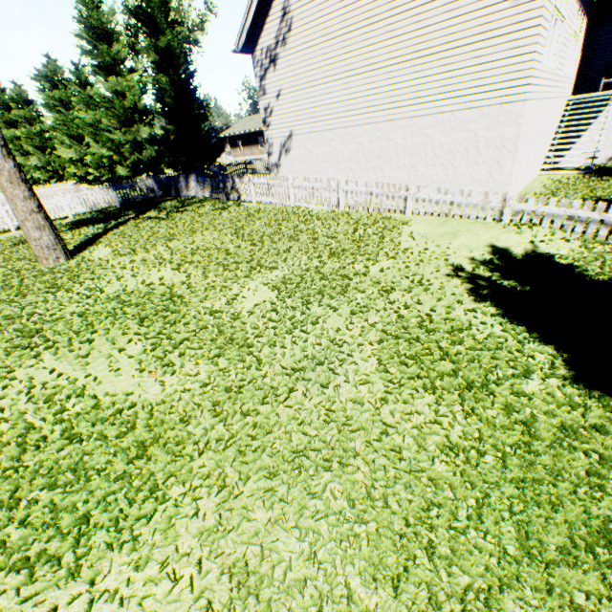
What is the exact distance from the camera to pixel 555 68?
399 inches

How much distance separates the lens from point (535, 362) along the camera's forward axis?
3.79m

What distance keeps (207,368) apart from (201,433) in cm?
107

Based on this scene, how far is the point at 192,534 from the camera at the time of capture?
8.20ft

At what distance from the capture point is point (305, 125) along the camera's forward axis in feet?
41.3

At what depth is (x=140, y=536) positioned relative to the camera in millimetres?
2504

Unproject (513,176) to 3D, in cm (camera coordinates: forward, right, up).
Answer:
(914, 621, 387)

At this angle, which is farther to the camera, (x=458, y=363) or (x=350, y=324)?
(x=350, y=324)

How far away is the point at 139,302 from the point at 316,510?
16.5 feet

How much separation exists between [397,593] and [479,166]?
10609 millimetres

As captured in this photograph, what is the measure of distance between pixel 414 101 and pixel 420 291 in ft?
25.2

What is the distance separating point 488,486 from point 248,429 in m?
2.30

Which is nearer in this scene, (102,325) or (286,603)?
(286,603)

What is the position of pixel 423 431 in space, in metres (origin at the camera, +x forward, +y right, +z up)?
(3.11, 1.19, -1.28)

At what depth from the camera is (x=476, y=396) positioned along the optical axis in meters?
3.39

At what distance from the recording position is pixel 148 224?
13250 millimetres

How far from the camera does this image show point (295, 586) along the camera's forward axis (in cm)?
218

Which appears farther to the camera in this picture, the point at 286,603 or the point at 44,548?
the point at 44,548

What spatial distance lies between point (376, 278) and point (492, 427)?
335cm

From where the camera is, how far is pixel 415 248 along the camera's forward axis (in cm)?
713

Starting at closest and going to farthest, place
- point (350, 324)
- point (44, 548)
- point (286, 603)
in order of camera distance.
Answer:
point (286, 603)
point (44, 548)
point (350, 324)

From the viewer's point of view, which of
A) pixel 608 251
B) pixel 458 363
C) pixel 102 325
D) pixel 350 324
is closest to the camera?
pixel 458 363

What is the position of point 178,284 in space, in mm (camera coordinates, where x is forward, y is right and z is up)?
(6555, -2735, 461)
